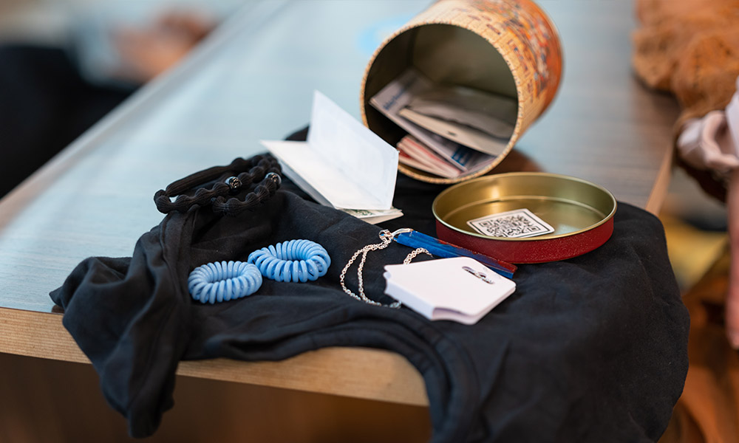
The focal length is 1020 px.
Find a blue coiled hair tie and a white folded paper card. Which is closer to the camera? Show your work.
Blue coiled hair tie: pixel (292, 261), depth ≈ 58.4 cm
White folded paper card: pixel (340, 160), depth ≈ 67.6 cm
Depths: 58.4 < 67.6
Answer: blue coiled hair tie
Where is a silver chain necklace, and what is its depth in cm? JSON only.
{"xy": [360, 277], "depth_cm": 56.4}
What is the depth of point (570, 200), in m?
0.648
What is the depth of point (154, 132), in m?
0.834
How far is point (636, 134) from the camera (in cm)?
82.0
